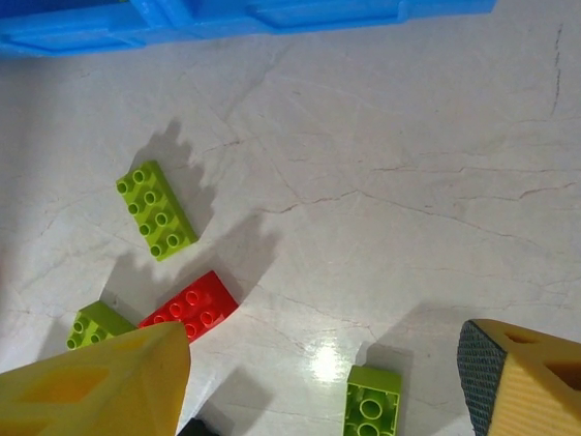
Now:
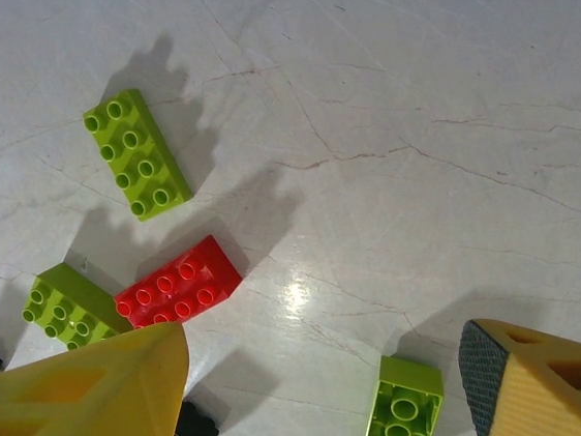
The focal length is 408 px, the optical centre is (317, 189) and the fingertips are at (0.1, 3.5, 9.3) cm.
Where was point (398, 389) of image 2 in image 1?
[365, 391]
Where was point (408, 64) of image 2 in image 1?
[349, 129]
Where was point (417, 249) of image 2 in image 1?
[372, 271]
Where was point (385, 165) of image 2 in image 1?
[340, 206]
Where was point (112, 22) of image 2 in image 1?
[137, 113]
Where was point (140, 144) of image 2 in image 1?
[157, 201]
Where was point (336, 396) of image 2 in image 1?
[320, 406]
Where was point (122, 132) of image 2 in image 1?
[144, 192]
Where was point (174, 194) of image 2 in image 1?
[182, 237]
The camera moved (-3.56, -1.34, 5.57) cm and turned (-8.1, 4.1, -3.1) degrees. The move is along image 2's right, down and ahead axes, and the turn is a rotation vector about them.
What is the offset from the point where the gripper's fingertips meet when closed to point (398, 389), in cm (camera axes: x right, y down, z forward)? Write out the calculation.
Same point in image 1: (365, 391)
Lens distortion: small
With the camera's turn undone = (365, 391) rotated by (8.1, -4.1, 3.1) degrees = (325, 324)
Shift in x = 325 - 398 = -73 px
Pixels from centre = 325 - 317 = 8 px
Depth = (focal length * move right - pixels from centre * move ahead) / shift = (408 * (-3.56) - 8 * 5.57) / (-73) = (-1452.48 - 44.56) / (-73) = -1497.04 / (-73) = 20.5 cm
Right of the camera = (x - centre x) * depth / focal length = (398 - 317) * 20.5 / 408 = 4.1 cm
Down from the camera = (y - centre y) * depth / focal length = (389 - 189) * 20.5 / 408 = 10.0 cm
Offset = (right, down, depth) - fingertips = (4.1, 10.0, 20.5) - (0.1, 3.5, 9.3) = (4.0, 6.5, 11.2) cm
Between the fingers? no
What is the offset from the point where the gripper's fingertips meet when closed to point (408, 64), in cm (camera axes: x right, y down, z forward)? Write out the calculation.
Same point in image 1: (349, 129)
Lens distortion: small
With the camera's turn undone = (349, 129) rotated by (8.1, -4.1, 3.1) degrees = (325, 70)
Shift in x = 325 - 408 = -83 px
Pixels from centre = 325 - 317 = 8 px
Depth = (focal length * move right - pixels from centre * move ahead) / shift = (408 * (-3.56) - 8 * 5.57) / (-83) = (-1452.48 - 44.56) / (-83) = -1497.04 / (-83) = 18.0 cm
Right of the camera = (x - centre x) * depth / focal length = (408 - 317) * 18.0 / 408 = 4.0 cm
Down from the camera = (y - centre y) * depth / focal length = (64 - 189) * 18.0 / 408 = -5.5 cm
Offset = (right, down, depth) - fingertips = (4.0, -5.5, 18.0) - (0.1, 3.5, 9.3) = (3.9, -9.0, 8.7) cm
Between the fingers? no
